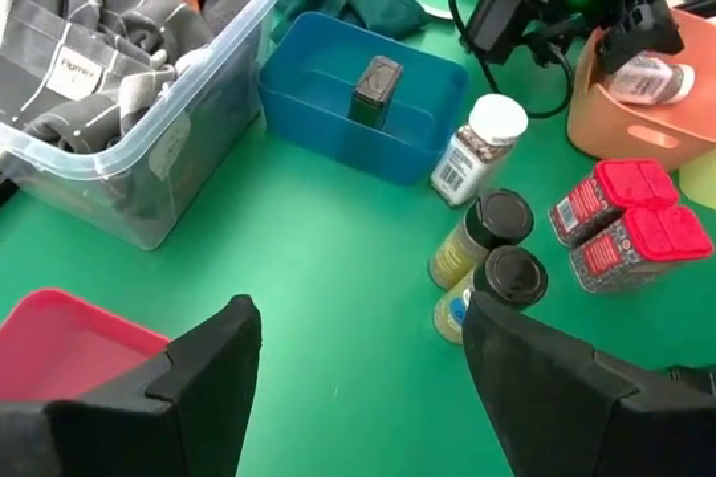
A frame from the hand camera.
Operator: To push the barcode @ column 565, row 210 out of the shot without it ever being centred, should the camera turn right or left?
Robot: left
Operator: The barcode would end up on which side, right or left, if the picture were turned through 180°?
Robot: left
